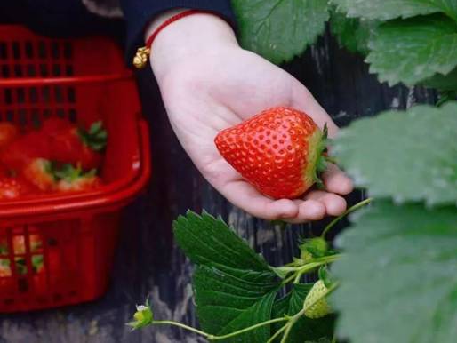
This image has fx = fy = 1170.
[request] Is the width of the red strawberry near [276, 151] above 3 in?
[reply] no
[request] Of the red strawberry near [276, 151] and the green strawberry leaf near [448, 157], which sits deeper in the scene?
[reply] red strawberry
